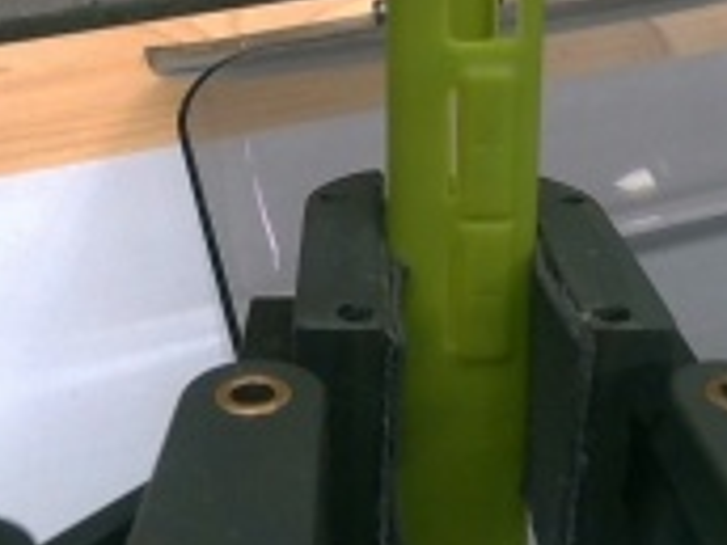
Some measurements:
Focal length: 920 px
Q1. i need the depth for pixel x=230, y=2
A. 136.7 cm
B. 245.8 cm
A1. A

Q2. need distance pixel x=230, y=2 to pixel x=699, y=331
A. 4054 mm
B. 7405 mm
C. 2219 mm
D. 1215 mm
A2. D

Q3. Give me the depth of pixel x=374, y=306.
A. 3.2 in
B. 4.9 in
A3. A

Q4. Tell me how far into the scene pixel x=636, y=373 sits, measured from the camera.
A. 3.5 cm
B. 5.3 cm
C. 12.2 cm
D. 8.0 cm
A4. D

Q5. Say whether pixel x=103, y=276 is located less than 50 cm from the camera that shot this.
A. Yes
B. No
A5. A

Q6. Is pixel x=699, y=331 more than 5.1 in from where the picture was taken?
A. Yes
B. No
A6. A

